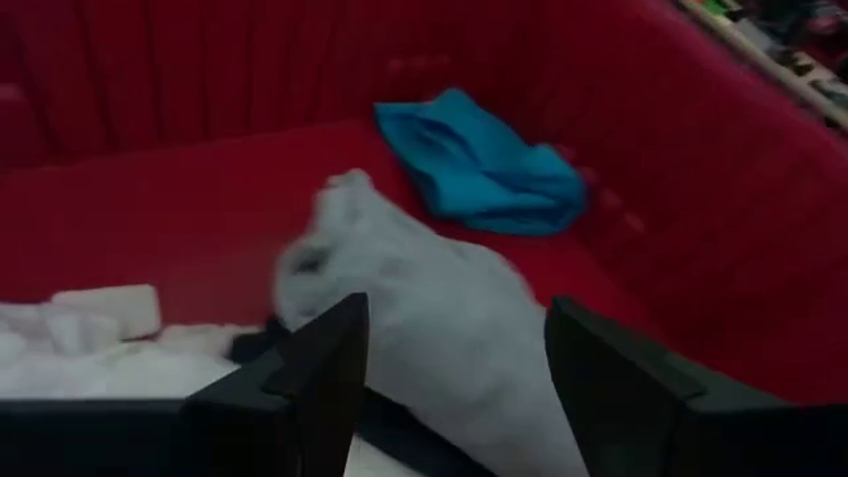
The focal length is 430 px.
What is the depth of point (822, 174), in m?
0.292
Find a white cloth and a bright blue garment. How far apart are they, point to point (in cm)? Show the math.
White cloth: pixel (93, 351), depth: about 18.8 cm
Bright blue garment: pixel (484, 166), depth: about 38.2 cm
Offset in the image plane: about 23.0 cm
Depth offset = 38.2 - 18.8 = 19.4 cm
Distance = sqrt(offset in the image plane^2 + depth offset^2) = sqrt(23.0^2 + 19.4^2) = 30.1 cm
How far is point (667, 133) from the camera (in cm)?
35.9
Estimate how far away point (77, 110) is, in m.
0.273
